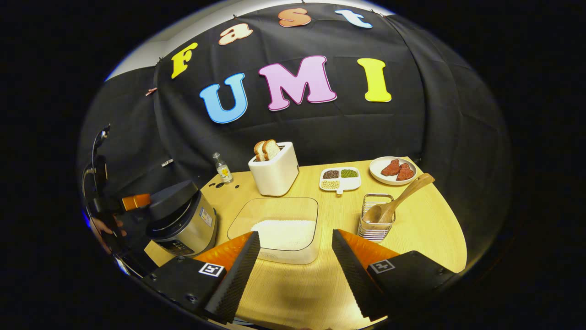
the rice container at [282, 231] depth (from camera)	14.7 in
the wooden spoon at [396, 201] depth	8.9 in
dist the chopstick holder at [376, 224] to the surface at [187, 247]	17.9 in
measured depth of the chopstick holder at [376, 224]	10.0 in
the surface at [298, 113] depth beyond the surface at [187, 247]	17.5 in
the surface at [318, 101] camera distance	25.6 in
the surface at [230, 71] depth estimate	22.8 in
